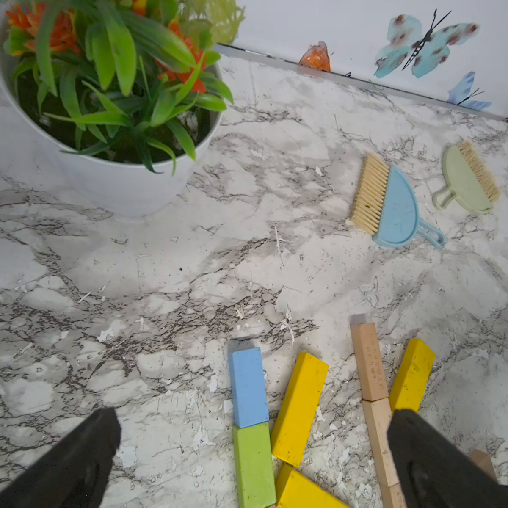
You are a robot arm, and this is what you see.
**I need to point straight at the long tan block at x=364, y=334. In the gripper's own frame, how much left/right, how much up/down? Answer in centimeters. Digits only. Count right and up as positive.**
(12.6, -12.5)

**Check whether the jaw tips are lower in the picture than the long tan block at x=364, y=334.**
yes

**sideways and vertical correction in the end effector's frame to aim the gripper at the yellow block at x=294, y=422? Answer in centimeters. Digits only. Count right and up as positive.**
(4.0, -15.7)

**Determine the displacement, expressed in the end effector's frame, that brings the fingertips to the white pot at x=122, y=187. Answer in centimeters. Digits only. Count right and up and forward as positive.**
(-8.4, 4.3, 12.3)

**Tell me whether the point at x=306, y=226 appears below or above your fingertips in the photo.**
above

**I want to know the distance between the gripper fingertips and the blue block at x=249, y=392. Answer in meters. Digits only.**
0.172

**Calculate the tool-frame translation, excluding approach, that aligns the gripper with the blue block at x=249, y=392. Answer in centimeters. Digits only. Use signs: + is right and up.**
(-0.2, -12.7)

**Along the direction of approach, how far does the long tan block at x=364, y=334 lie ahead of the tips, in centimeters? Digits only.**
18.5

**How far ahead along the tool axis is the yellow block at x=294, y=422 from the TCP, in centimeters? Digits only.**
10.9

